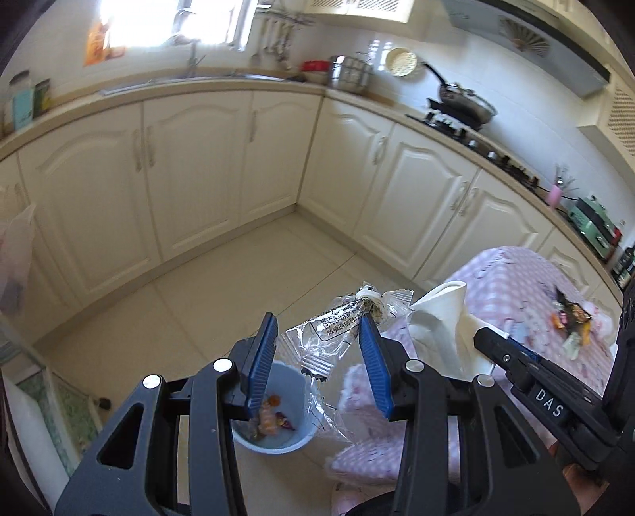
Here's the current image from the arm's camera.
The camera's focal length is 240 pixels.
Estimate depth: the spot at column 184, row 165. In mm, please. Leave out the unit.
742
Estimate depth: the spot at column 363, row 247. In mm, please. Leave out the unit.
1328
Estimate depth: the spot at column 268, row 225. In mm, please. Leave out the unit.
1386
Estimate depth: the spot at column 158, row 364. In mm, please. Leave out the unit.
687
